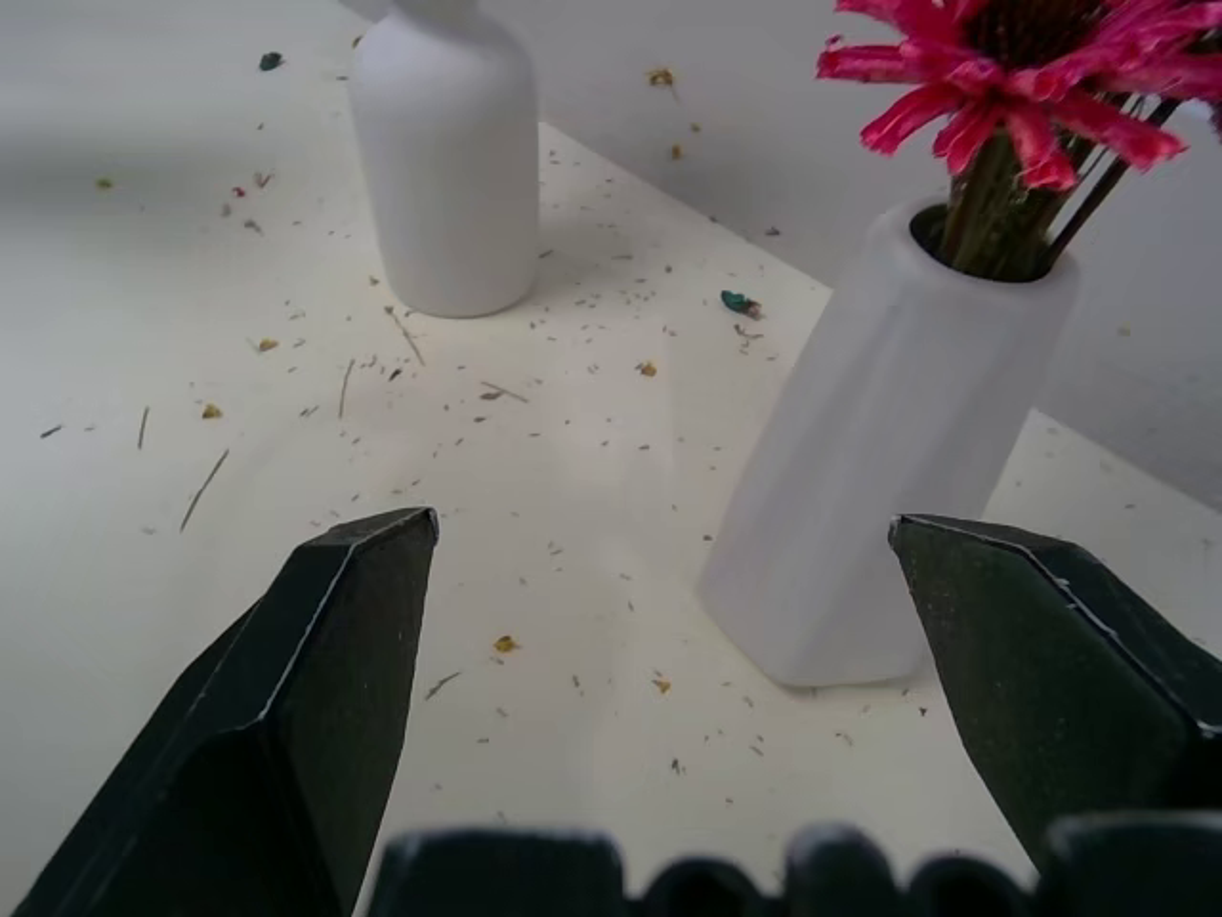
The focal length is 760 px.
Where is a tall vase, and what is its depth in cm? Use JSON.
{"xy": [909, 392], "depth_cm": 16.6}
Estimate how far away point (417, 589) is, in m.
0.10
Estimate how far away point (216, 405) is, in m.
0.31
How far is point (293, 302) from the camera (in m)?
0.35
